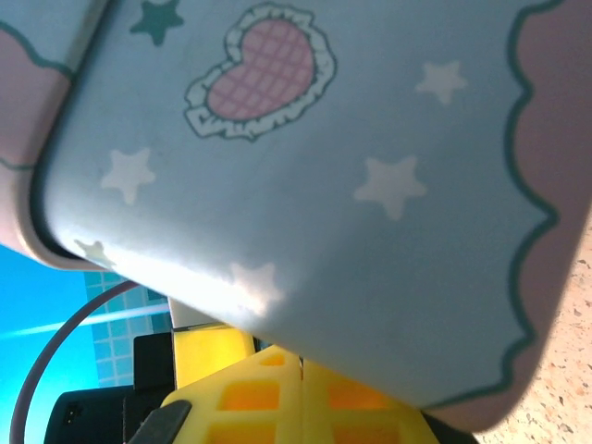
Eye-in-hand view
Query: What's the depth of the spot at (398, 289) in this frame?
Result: 4.6 centimeters
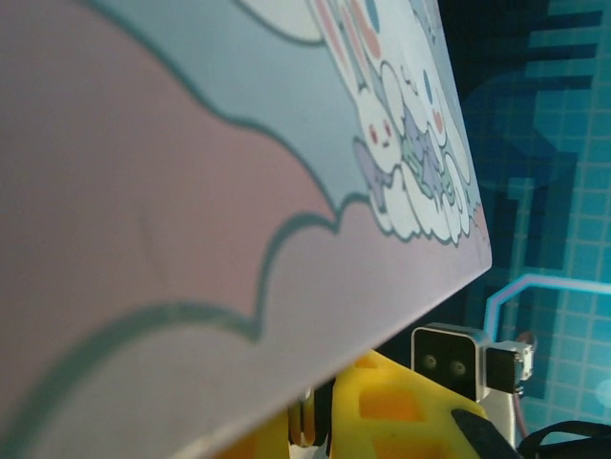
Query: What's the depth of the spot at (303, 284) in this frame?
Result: 6.1 centimeters
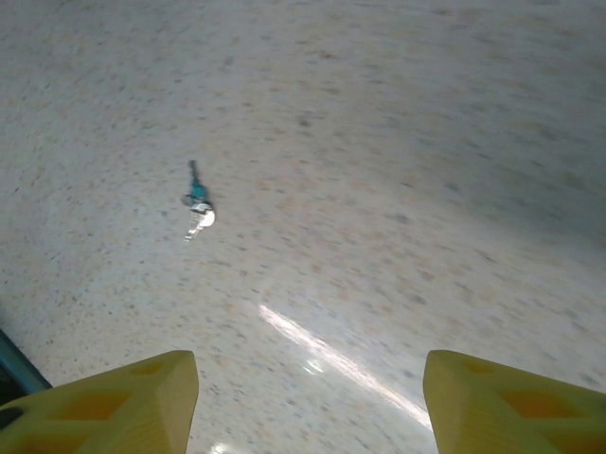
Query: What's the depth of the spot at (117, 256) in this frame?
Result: 26.8 centimeters
